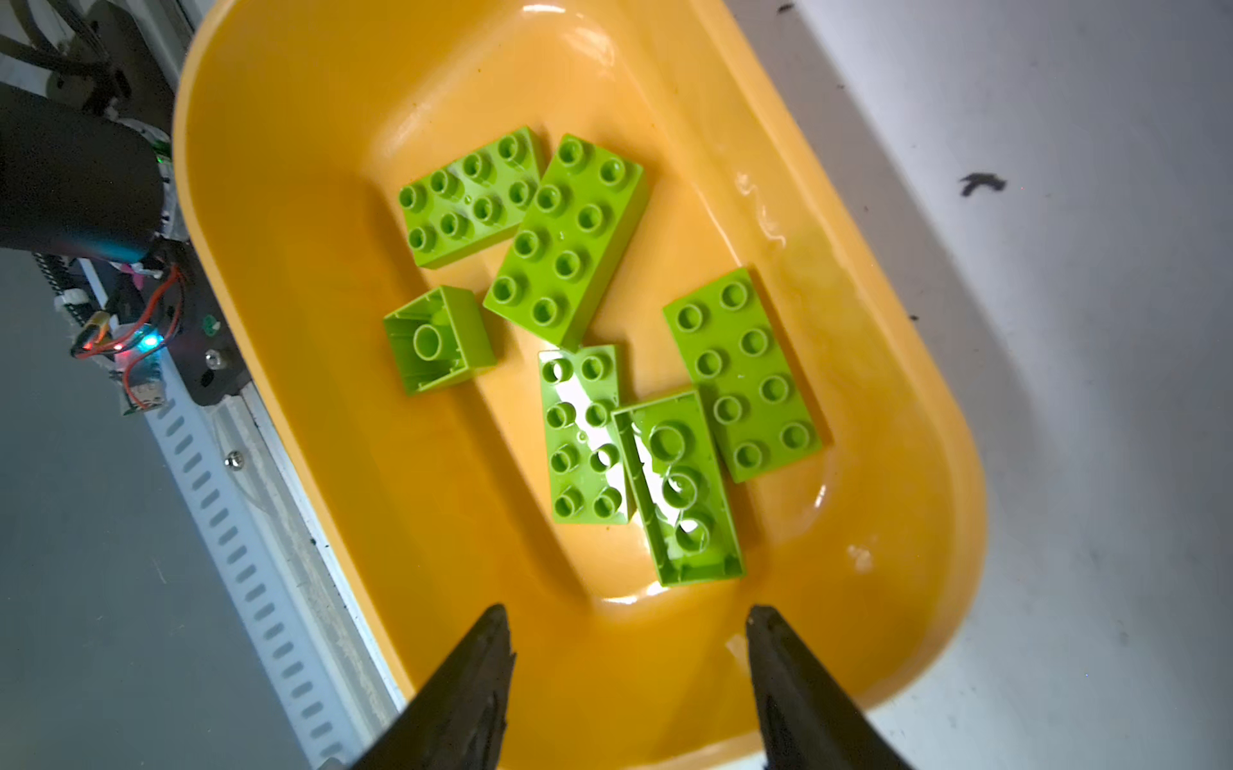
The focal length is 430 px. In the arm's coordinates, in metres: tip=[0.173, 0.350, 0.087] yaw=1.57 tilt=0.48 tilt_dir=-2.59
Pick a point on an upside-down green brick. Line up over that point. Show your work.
Upside-down green brick: at (686, 487)
Spot straight below the gripper: (665, 523)
Gap right in the image ≈ 0.008 m
Gap up in the image ≈ 0.013 m
Image right, in the arm's axes = (cos(yaw), sin(yaw)) = (cos(1.57), sin(1.57)) = (0.001, 1.000)
Image up, in the arm's axes = (-sin(yaw), cos(yaw)) = (-1.000, 0.001)
Move = gap right × image right + gap up × image up = 0.008 × (0.001, 1.000) + 0.013 × (-1.000, 0.001) = (-0.013, 0.008) m
Goal = tip + move = (0.173, 0.350) + (-0.013, 0.008) = (0.160, 0.358) m
Length of the move = √((-0.013)² + 0.008²) = 0.015 m
Lined up before moving (within 0.02 m)? 0.015 < 0.02, so yes
